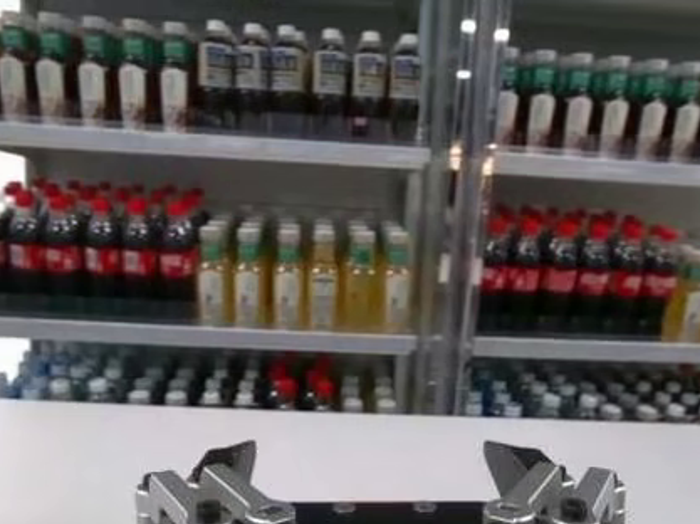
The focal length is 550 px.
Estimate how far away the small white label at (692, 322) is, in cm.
114.3
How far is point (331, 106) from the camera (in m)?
1.049
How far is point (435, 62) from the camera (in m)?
1.027
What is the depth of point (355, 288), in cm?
110.4
